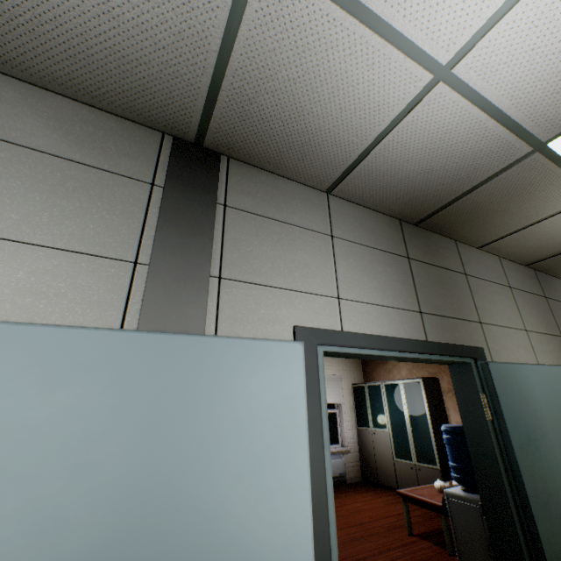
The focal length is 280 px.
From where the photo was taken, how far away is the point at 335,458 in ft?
21.8

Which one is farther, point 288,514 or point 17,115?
point 17,115

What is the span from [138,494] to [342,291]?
1.48 meters

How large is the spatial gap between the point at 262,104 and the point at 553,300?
4267 millimetres

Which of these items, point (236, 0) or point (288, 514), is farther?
point (236, 0)

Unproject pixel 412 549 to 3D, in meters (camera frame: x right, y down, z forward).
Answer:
(1.72, 3.51, 3.66)

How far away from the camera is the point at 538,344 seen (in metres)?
2.95

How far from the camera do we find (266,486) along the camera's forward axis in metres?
1.08

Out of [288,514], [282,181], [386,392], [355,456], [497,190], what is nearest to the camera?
[288,514]

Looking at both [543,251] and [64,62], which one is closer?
[64,62]

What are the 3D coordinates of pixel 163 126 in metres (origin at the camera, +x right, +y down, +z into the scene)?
(-0.69, -0.91, 1.66)

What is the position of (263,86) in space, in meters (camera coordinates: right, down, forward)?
(-0.09, -1.01, 1.46)

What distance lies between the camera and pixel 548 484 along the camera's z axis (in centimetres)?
200

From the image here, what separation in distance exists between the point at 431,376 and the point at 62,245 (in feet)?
22.7

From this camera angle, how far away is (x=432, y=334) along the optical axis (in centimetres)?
221

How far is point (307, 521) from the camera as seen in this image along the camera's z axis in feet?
3.58

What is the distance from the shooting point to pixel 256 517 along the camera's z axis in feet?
3.39

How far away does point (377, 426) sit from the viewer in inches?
259

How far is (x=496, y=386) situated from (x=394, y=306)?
3.39 ft

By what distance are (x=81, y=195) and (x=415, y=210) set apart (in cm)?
239

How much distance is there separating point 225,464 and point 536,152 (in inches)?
103

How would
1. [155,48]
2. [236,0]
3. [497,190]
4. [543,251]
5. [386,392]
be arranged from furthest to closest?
[386,392]
[543,251]
[497,190]
[155,48]
[236,0]

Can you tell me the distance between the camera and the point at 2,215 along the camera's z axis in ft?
3.88
